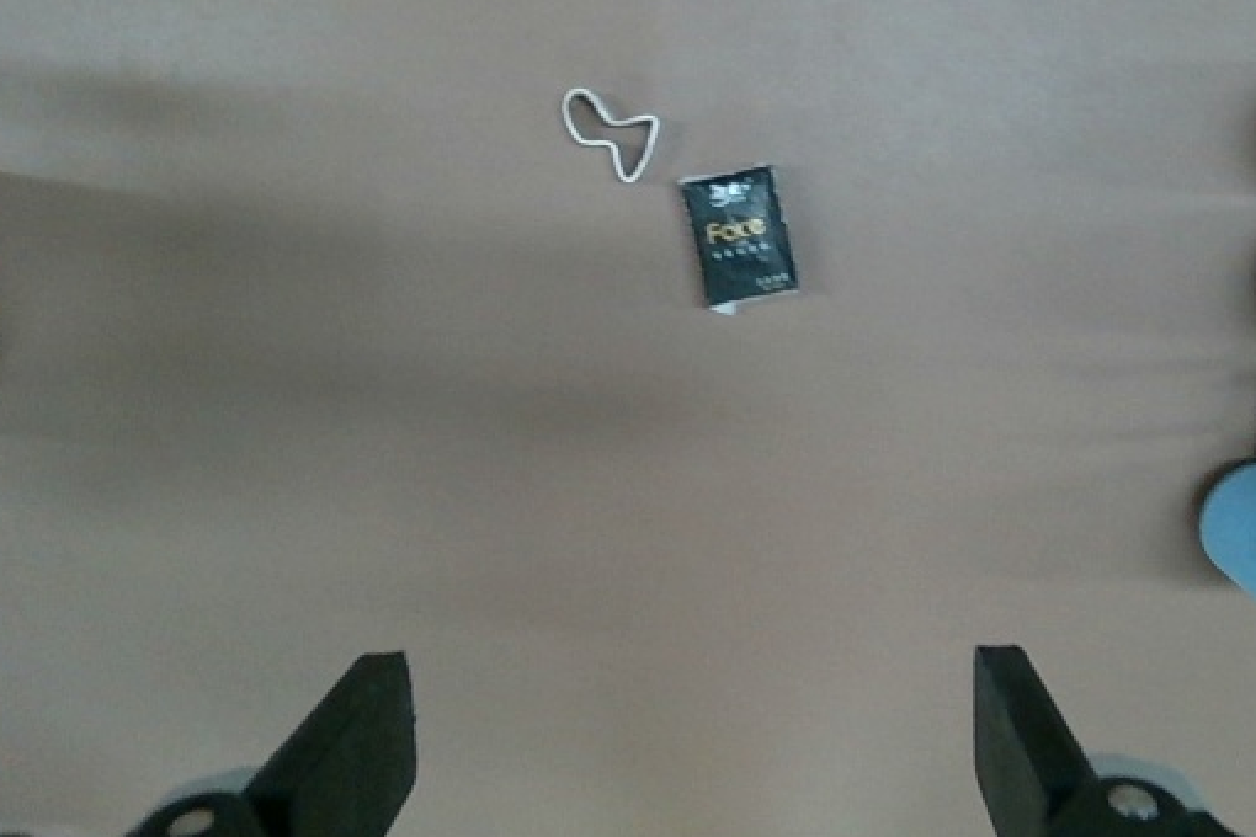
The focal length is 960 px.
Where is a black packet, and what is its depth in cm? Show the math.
Location: (732, 210)
Endpoints: (726, 175), (754, 298)
Size in the image = sqrt((754 - 726)^2 + (298 - 175)^2) = 126 px
True size ≈ 7.0 cm
Distance = focal length * true size / size in the image = 960 * 7.0 / 126 = 53.3 cm
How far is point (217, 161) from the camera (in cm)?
55.2
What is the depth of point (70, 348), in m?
0.57
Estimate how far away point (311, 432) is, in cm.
58.4
